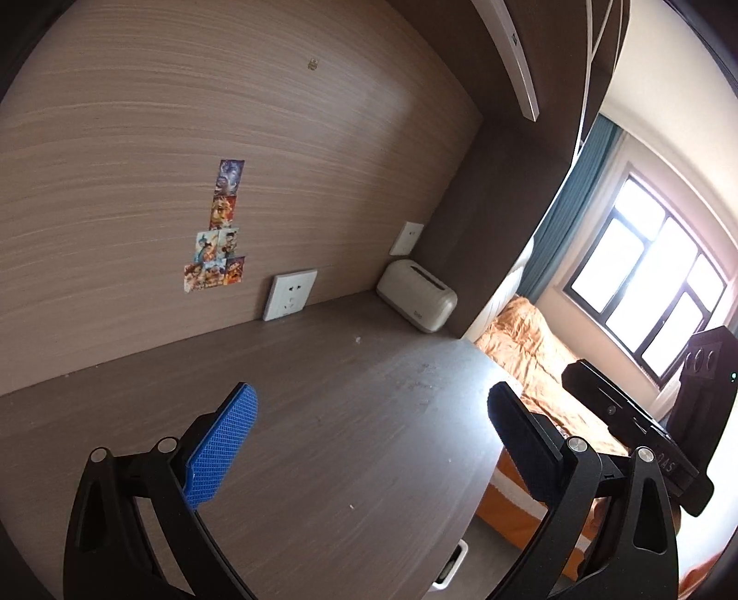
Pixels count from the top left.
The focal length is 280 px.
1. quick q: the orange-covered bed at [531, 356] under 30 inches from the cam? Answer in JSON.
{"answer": false}
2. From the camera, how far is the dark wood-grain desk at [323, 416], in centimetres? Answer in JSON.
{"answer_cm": 34.4}
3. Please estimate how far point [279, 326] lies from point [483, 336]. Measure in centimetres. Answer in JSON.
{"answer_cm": 107.9}
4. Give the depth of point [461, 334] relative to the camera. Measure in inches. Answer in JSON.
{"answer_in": 26.6}
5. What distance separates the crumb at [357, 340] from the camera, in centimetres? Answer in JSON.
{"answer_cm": 50.0}
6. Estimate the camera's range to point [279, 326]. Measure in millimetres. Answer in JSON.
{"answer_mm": 442}
